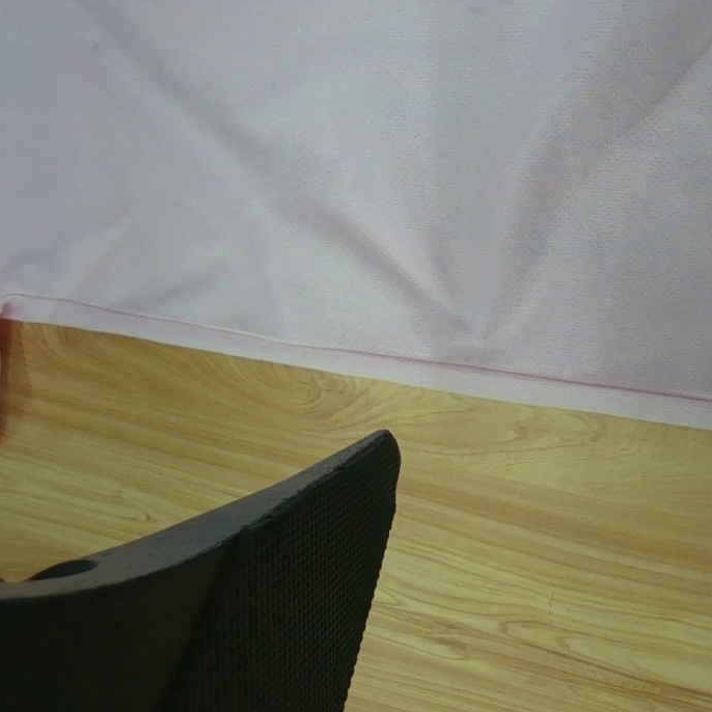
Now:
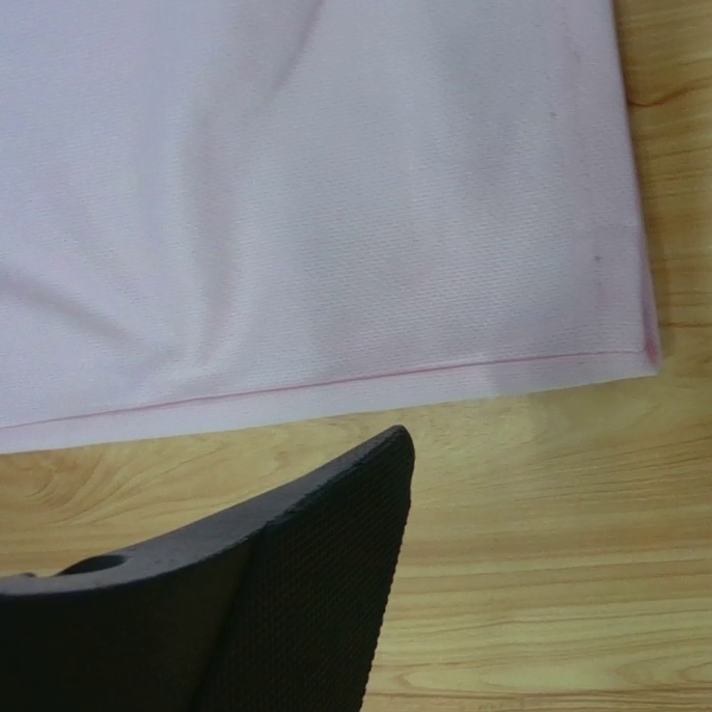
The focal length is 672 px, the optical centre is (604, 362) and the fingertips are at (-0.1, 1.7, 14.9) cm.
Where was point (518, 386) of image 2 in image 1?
out of view
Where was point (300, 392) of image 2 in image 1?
[561, 385]
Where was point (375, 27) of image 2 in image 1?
out of view
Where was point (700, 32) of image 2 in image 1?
out of view
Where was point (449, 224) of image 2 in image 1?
out of view
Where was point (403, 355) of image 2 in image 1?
[663, 378]
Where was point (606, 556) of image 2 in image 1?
out of view
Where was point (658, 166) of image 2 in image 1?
out of view
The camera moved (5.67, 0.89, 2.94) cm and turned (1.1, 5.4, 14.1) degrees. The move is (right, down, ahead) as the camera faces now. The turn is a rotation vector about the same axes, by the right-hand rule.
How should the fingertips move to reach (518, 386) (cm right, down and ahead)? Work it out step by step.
In image 1: out of view, so can't triangulate
Depth ≈ 19.3 cm
Right of the camera = (x − centre x) × depth ÷ focal length = (518 − 604) × 19.3 ÷ 672 = -2.5 cm
Down from the camera = (y − centre y) × depth ÷ focal length = (386 − 362) × 19.3 ÷ 672 = 0.7 cm
Offset = (right, down, depth) − fingertips = (-2.5, 0.7, 19.3) − (-0.1, 1.7, 14.9) = (-2.4, -1.0, 4.4) cm
If I closed now, would that point be between the fingertips? no
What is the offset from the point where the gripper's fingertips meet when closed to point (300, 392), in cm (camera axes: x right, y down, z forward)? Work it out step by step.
In image 1: (561, 385)
Lens distortion: small
Without the rotation = (561, 385) rotated by (-1.1, -5.4, -14.1) degrees = (506, 416)
Parallax in x = 506 − 300 = 206 px
Pixels from centre = 506 − 604 = -98 px
Depth = (focal length × move right − pixels from centre × move ahead) ÷ parallax = (672 × 5.67 − (-98) × 2.94) ÷ 206 = (3810.24 − (-288.12)) ÷ 206 = 4098.36 ÷ 206 = 19.9 cm
Right of the camera = (x − centre x) × depth ÷ focal length = (300 − 604) × 19.9 ÷ 672 = -9.0 cm
Down from the camera = (y − centre y) × depth ÷ focal length = (392 − 362) × 19.9 ÷ 672 = 0.9 cm
Offset = (right, down, depth) − fingertips = (-9.0, 0.9, 19.9) − (-0.1, 1.7, 14.9) = (-8.9, -0.8, 5.0) cm
If I closed now, would that point be between the fingertips? no
